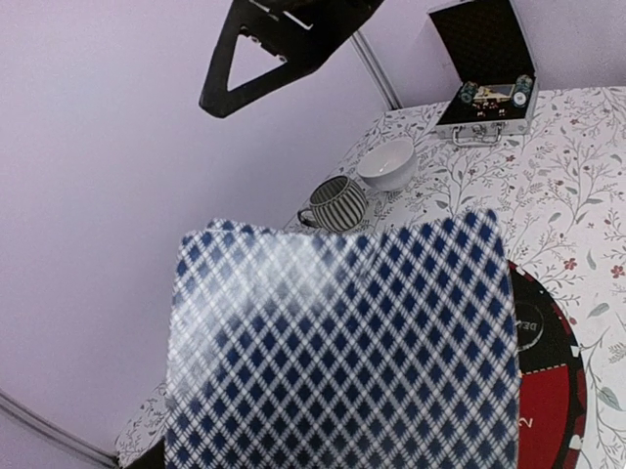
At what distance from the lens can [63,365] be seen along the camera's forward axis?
46.6cm

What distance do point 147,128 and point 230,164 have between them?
189mm

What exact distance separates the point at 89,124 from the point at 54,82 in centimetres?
10.9

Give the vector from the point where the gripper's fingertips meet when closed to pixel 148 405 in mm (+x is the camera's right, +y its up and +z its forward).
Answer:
(-325, -301, 458)

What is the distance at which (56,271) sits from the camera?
46.2 cm

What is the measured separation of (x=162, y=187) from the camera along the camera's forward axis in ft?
1.910

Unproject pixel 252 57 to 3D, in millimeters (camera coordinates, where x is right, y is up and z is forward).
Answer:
(-128, 387, 672)

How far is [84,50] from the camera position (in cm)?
45.1

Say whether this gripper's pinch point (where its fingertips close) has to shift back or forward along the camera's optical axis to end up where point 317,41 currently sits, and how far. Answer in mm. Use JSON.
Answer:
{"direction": "forward", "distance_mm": 79}

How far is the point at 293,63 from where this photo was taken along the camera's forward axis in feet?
0.557

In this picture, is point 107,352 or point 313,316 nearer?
point 313,316

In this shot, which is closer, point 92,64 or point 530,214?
point 530,214

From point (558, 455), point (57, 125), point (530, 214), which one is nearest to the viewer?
point (558, 455)

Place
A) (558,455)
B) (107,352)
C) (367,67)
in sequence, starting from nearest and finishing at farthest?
1. (558,455)
2. (107,352)
3. (367,67)

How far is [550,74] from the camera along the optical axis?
575mm

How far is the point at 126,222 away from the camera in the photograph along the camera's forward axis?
543 millimetres

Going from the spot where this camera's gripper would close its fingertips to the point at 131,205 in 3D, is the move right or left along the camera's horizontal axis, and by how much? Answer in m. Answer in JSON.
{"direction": "left", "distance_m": 0.324}

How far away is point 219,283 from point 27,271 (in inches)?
23.49

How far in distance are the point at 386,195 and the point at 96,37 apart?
63.9 centimetres

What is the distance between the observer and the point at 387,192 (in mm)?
633

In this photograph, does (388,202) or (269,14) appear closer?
(269,14)

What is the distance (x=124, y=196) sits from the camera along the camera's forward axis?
53.7cm

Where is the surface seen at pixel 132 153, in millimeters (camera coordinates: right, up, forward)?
(-324, 139, 540)

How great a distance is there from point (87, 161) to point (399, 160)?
1.897ft

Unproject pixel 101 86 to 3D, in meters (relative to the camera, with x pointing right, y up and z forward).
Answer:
(-0.378, 0.260, 0.484)

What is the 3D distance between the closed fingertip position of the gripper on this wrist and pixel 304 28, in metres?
0.187

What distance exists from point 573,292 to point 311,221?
473mm
